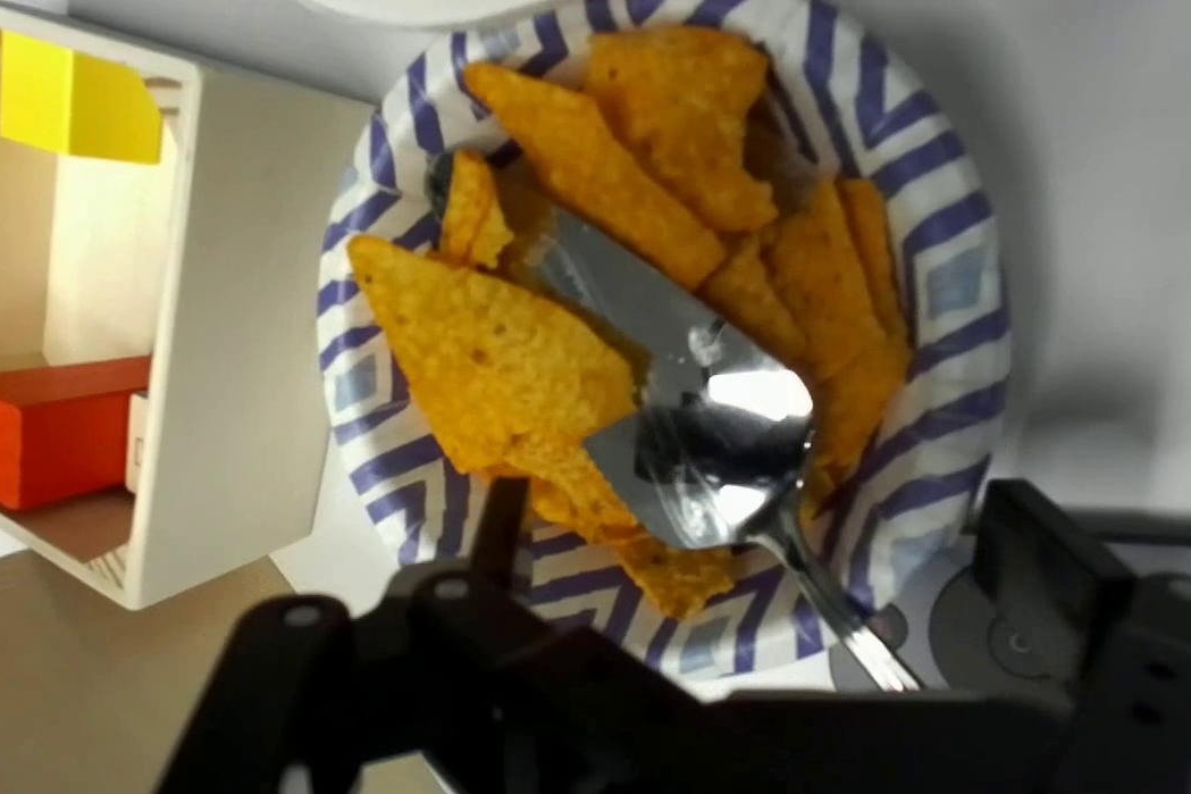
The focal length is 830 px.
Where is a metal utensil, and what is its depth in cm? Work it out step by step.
Location: (701, 458)
Edges: (665, 542), (794, 372)
Span in the image = √((794 − 665)² + (542 − 372)²) = 213 px
Physical span ≈ 4.3 cm
Depth = focal length × physical span / span in the image = 830 × 4.3 / 213 = 16.8 cm
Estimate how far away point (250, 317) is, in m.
0.206
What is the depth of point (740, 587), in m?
0.179
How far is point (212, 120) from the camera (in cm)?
17.6
